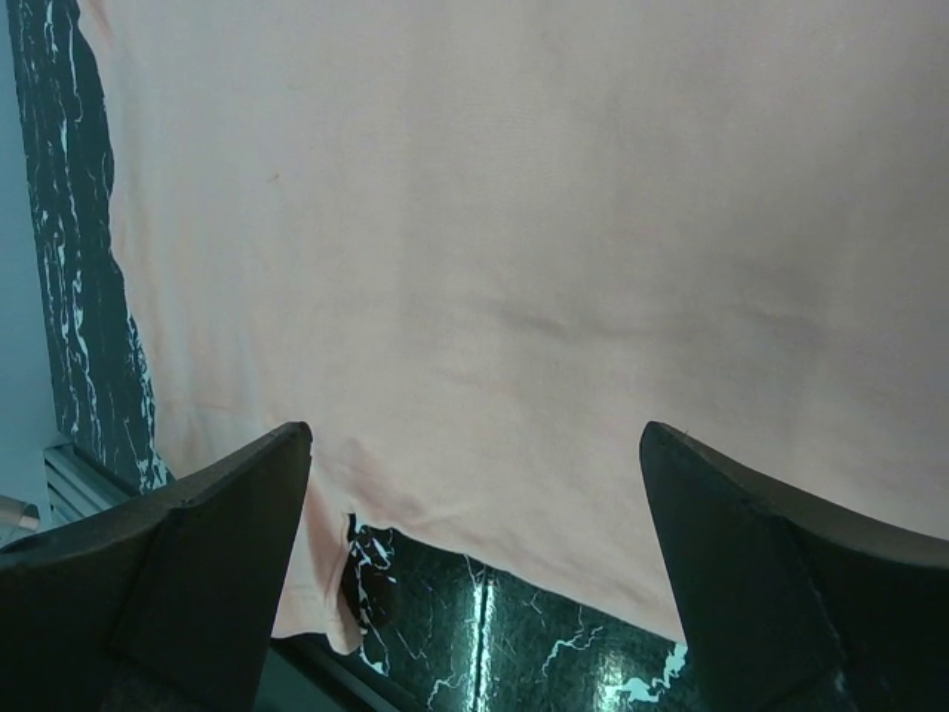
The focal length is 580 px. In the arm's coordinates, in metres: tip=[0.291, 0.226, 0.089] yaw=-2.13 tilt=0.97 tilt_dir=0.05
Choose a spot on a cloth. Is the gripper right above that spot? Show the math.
Cloth: at (472, 238)
Where the gripper would land: (611, 395)
Gap right in the picture ≈ -0.061 m
Gap up in the picture ≈ 0.058 m
Picture right, in the arm's axes = (cos(yaw), sin(yaw)) = (cos(-2.13), sin(-2.13)) = (-0.531, -0.848)
Picture up, in the arm's axes = (-sin(yaw), cos(yaw)) = (0.848, -0.531)
Move = gap right · picture right + gap up · picture up = -0.061 · (-0.531, -0.848) + 0.058 · (0.848, -0.531) = (0.082, 0.021) m
New position = tip + move = (0.291, 0.226) + (0.082, 0.021) = (0.373, 0.247) m
Length of the move = √(0.082² + 0.021²) = 0.085 m
Lined up (within 0.02 m)? 0.085 ≥ 0.02, so no
